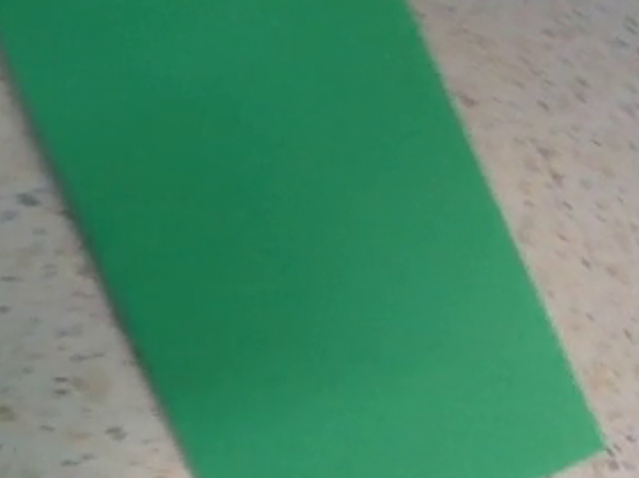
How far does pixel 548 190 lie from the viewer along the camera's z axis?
27.1cm

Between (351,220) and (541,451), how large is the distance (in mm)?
73

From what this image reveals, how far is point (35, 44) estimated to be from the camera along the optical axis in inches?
8.99

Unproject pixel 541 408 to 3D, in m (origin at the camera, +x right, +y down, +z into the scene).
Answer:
(0.054, 0.041, 0.212)

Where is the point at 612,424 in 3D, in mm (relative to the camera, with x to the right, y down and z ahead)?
(87, 55, 255)

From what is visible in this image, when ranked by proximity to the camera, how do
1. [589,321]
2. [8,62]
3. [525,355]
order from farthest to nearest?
[589,321] → [8,62] → [525,355]

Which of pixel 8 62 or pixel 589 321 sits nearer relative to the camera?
pixel 8 62

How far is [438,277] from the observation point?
21.3cm

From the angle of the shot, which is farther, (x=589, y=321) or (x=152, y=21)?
(x=589, y=321)

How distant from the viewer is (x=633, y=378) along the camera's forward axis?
0.261 metres

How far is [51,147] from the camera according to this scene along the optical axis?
0.226 metres

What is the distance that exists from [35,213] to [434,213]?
0.320 feet

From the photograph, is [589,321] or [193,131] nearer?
[193,131]

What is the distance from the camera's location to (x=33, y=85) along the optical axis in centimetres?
22.8

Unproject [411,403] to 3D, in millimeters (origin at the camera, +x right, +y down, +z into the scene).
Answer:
(22, 40, 214)

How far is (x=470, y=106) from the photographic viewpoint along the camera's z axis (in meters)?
0.272

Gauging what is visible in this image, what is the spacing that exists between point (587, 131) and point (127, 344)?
0.517 ft

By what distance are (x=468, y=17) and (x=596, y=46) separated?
0.156 feet

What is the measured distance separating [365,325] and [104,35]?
0.311 feet

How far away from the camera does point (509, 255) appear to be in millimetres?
212

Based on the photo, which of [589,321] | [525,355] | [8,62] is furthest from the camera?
[589,321]

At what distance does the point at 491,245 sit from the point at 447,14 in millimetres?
98

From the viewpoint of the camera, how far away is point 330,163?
0.708ft
